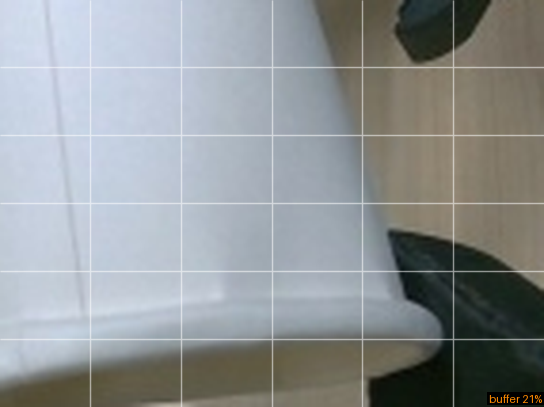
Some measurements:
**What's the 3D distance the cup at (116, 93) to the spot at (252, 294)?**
0.8 inches.

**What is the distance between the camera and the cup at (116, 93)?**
2.9 inches.

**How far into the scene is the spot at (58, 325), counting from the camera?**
2.5 inches.

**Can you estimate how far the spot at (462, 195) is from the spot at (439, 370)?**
6.1 inches.

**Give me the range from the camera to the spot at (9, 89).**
2.9 inches.

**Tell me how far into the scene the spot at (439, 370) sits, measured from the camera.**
3.4 inches.

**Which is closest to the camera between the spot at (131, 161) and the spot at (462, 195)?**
The spot at (131, 161).

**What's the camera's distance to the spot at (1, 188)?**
2.7 inches.

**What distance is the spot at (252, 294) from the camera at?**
2.7 inches.

